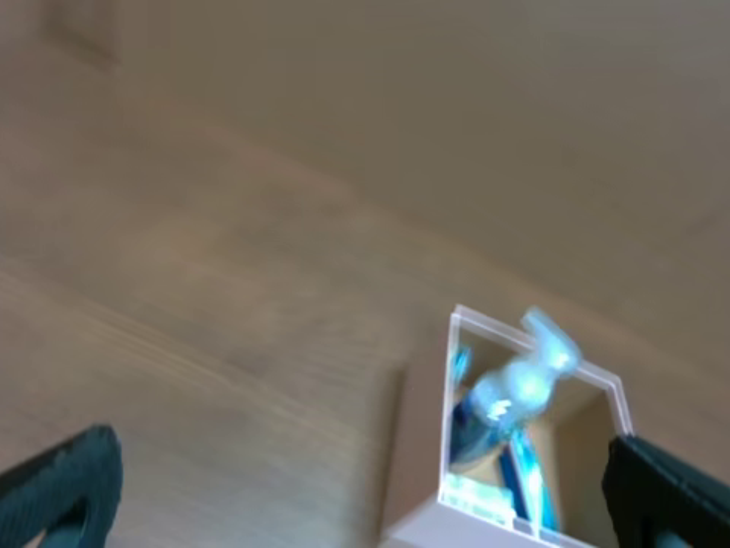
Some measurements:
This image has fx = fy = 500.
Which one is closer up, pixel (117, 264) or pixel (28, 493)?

Pixel (28, 493).

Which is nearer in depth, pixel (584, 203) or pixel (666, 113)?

Pixel (666, 113).

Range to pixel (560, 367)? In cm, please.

38 cm.

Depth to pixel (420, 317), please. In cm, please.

60 cm.

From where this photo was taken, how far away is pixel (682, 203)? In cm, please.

63 cm.

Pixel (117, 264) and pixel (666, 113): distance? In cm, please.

62 cm.

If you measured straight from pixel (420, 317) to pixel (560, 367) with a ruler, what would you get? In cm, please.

24 cm.

